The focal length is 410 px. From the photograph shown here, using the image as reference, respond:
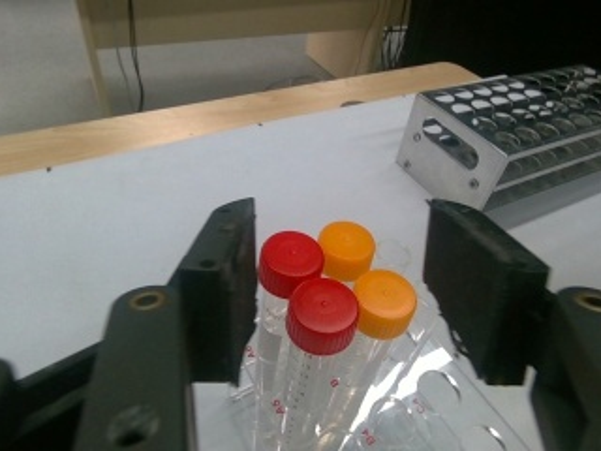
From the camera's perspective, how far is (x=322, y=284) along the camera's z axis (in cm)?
12.2

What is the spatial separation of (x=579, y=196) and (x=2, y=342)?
476 millimetres

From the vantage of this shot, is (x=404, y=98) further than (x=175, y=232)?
Yes

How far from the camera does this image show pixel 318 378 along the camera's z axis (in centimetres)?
13.1

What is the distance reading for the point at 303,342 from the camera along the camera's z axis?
0.12 meters

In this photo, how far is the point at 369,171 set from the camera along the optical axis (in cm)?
38.5

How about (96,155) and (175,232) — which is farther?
(96,155)

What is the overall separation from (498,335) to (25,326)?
25.9cm

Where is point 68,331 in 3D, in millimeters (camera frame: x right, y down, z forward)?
(-136, 62, 238)

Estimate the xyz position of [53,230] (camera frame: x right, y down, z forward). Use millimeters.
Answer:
(-179, 3, 294)

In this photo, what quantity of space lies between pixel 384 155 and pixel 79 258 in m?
0.28

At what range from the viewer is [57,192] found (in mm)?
323

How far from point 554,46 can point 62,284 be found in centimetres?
128.1

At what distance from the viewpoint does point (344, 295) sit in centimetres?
12.0

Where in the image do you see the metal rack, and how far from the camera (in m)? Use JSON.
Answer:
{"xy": [539, 132], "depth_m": 0.322}

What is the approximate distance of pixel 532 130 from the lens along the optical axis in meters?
0.32

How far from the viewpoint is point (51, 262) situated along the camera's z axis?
10.77 inches

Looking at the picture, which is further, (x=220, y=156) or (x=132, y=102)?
(x=132, y=102)
